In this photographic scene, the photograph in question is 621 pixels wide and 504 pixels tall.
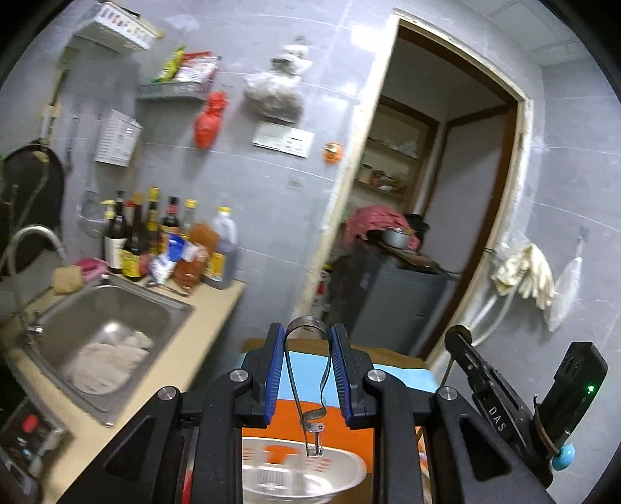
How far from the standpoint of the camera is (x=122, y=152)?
1.647ft

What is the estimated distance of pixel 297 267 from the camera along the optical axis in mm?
820

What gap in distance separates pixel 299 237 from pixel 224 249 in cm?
24.4

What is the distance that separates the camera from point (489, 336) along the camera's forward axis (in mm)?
823

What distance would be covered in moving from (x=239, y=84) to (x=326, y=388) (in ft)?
3.001

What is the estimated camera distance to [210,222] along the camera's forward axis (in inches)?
28.68

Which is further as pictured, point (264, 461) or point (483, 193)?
point (483, 193)

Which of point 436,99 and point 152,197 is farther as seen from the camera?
point 436,99

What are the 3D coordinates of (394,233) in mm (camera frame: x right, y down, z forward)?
(571, -242, 1476)

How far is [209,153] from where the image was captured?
0.674 meters

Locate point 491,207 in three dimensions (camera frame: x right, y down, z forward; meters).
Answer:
(0.836, -0.285, 0.821)

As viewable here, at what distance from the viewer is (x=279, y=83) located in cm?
52.3

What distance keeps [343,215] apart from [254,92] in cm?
156.7

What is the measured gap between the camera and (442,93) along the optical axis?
1.399 meters

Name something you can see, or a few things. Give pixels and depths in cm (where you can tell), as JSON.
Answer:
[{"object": "beige counter", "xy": [186, 349], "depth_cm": 46.5}, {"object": "white perforated container", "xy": [303, 477]}, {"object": "striped cloth", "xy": [311, 368], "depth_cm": 51.6}]

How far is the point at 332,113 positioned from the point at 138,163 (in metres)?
0.703

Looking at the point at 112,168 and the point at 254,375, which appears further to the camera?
the point at 112,168

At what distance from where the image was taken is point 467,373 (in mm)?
155
